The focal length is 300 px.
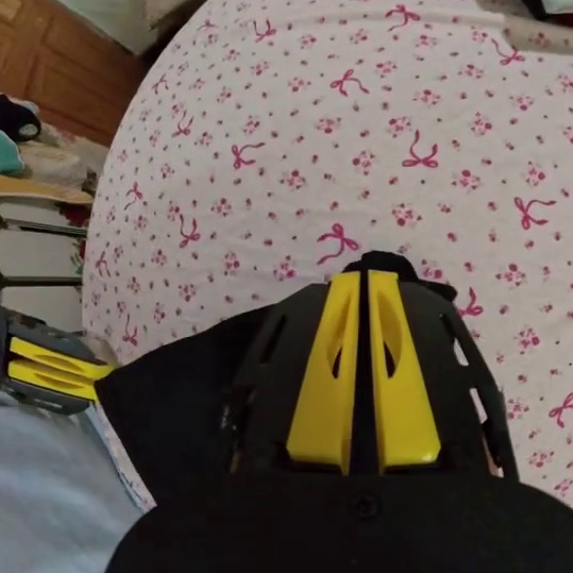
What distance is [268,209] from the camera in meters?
0.233

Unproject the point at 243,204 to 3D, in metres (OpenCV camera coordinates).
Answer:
(-0.037, -0.066, 0.242)

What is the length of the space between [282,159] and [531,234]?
0.647 ft

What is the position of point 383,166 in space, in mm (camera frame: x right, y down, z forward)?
(67, -88, 196)

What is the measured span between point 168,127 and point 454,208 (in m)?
0.289

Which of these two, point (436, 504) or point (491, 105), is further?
point (491, 105)

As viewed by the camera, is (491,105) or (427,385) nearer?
(427,385)

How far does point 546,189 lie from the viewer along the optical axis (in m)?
0.147

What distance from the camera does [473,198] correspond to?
17.0 cm

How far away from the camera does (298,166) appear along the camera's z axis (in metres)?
0.223

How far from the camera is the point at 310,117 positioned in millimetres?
219

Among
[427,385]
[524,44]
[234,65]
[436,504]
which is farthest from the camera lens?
[234,65]

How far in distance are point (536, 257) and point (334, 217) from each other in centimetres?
14.9

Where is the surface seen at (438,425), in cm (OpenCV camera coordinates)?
(3.4, 3.3, 5.9)

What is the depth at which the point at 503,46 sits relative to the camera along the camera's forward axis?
0.494 feet

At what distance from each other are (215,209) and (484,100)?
0.778ft

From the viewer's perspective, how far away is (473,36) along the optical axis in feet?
0.527

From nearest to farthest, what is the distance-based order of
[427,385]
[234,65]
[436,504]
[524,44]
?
[436,504] < [427,385] < [524,44] < [234,65]

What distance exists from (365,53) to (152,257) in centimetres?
26.9

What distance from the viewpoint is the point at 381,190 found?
0.197 meters

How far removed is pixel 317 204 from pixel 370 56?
0.139m

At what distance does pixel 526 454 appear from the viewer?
0.152 metres

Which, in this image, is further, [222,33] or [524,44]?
[222,33]
